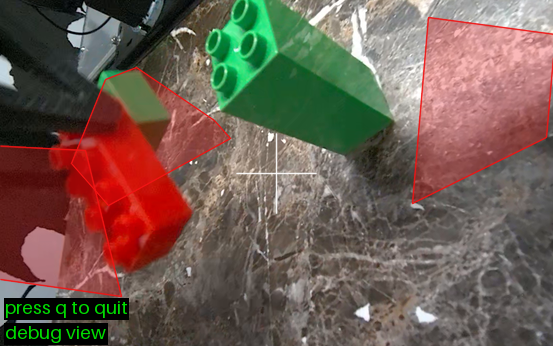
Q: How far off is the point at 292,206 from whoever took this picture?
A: Roughly 196 mm.
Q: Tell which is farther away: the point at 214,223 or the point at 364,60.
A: The point at 214,223 is further away.
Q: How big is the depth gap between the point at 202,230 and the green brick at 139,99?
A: 103 mm farther.
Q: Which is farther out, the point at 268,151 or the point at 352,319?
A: It would be the point at 268,151.
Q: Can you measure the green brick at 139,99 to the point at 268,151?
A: The distance is about 86 mm.
